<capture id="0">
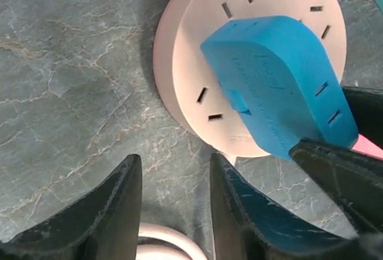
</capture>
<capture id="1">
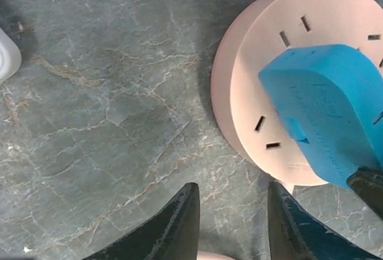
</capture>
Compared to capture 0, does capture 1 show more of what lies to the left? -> yes
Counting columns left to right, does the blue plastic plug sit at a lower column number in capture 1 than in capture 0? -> no
